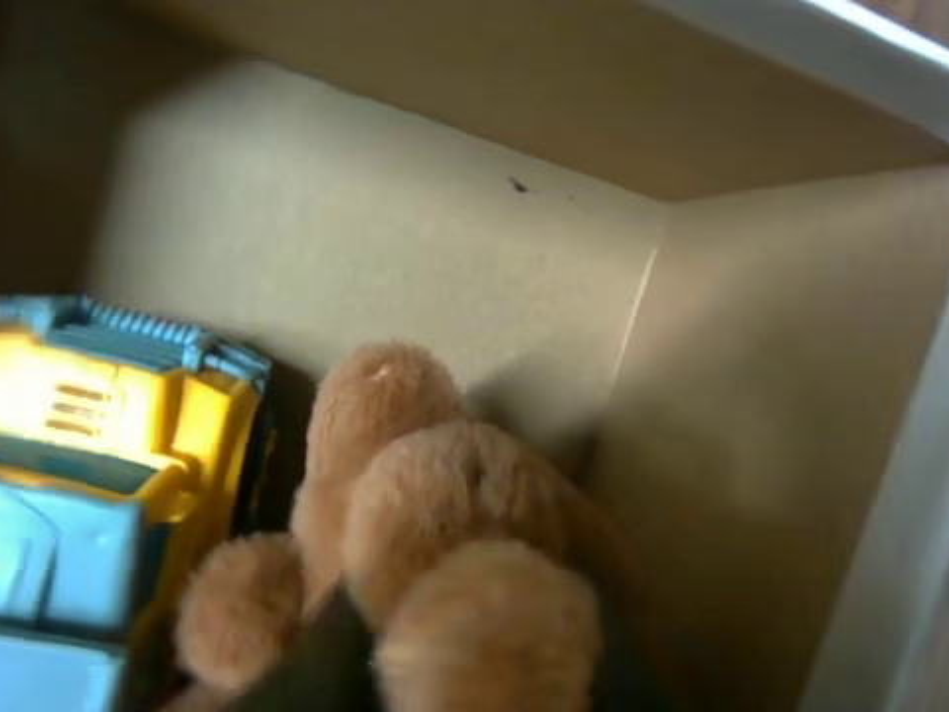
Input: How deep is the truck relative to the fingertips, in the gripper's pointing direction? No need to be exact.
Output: 0.03 meters
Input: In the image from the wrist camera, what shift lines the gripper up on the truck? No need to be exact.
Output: Left by 0.07 meters, up by 0.01 meters
